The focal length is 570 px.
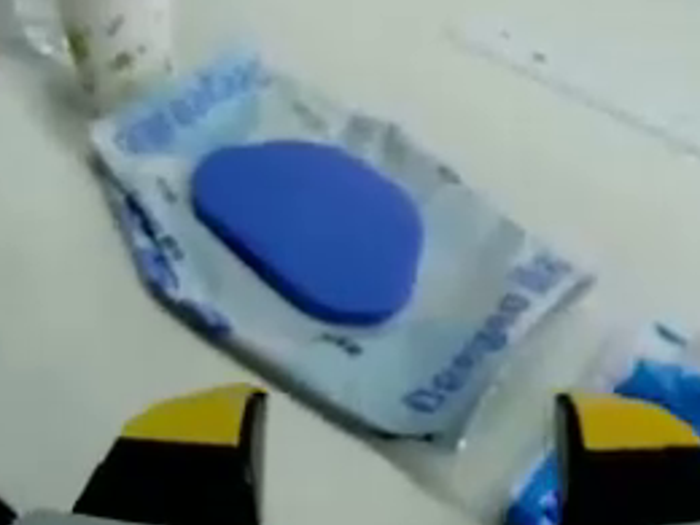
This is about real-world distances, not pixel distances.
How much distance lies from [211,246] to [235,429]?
0.133 m

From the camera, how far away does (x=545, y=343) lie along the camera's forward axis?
0.670 ft

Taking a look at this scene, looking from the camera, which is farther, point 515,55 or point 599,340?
point 515,55

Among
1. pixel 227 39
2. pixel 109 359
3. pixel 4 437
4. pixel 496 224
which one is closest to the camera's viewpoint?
pixel 4 437

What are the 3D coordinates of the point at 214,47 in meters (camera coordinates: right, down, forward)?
(-0.090, -0.136, 0.343)

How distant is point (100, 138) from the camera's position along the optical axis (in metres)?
0.247

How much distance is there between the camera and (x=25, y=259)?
0.215 metres

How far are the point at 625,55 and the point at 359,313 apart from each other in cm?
32.1

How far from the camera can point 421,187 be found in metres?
0.243

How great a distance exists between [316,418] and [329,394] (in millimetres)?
12

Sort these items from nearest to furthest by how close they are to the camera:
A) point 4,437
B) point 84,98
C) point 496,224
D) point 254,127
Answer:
point 4,437, point 496,224, point 254,127, point 84,98

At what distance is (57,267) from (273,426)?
111mm

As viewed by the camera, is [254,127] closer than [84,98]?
Yes

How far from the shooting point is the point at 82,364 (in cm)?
18.7

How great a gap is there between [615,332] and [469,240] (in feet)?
0.228

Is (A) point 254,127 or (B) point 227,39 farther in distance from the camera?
(B) point 227,39

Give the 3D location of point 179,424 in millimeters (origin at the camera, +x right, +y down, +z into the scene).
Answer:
(-32, 31, 101)

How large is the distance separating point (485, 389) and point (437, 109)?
0.188 m

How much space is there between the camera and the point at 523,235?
221mm

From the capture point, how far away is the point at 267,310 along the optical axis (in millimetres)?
203

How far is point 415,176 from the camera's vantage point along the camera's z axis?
0.247m

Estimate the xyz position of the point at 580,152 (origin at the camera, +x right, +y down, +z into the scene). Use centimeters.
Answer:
(12.4, -5.7, 28.6)

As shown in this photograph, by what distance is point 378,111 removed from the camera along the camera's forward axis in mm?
302
